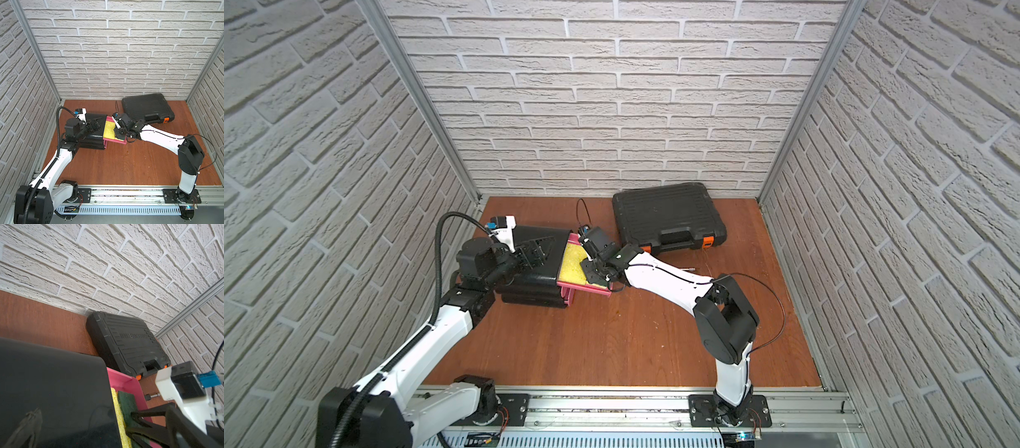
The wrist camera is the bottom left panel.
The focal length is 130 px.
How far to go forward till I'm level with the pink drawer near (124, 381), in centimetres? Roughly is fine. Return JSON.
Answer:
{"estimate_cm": 16}
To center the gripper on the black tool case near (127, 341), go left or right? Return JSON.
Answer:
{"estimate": "right"}
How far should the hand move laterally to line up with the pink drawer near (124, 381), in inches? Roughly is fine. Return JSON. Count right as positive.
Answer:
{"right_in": 2}
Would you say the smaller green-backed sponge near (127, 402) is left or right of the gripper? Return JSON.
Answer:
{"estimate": "right"}
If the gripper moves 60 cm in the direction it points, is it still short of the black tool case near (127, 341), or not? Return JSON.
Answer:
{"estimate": false}
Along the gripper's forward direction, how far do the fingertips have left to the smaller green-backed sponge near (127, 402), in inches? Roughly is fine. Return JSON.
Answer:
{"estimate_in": 5}
